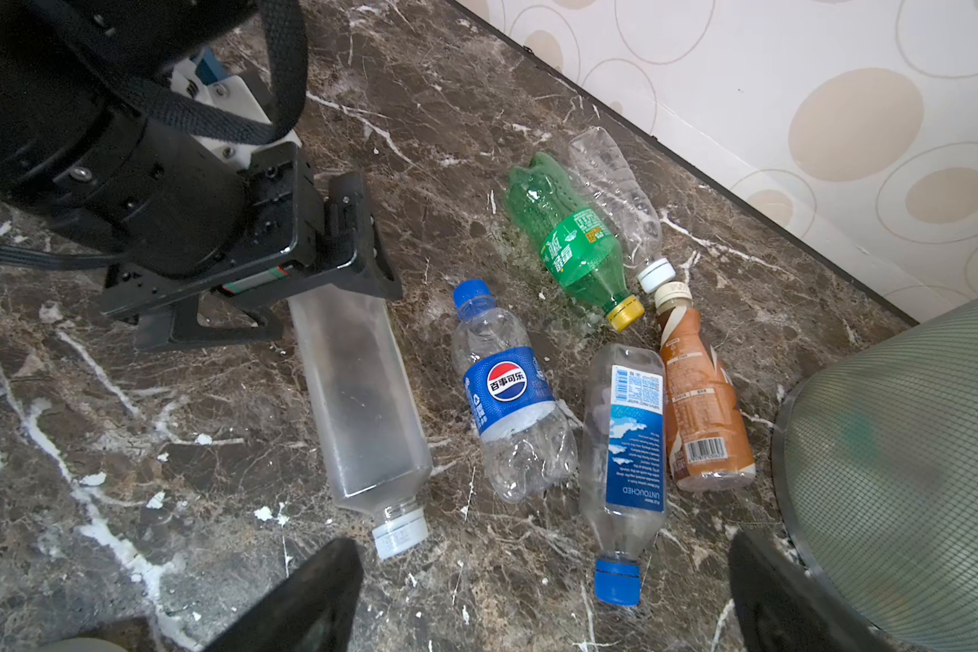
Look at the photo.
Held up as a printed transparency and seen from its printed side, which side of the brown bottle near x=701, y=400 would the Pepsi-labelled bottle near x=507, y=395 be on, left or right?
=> Left.
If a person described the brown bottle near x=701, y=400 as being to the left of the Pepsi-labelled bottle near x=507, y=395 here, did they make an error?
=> Yes.
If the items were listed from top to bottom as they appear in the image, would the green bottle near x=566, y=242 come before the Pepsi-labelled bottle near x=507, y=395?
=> Yes.
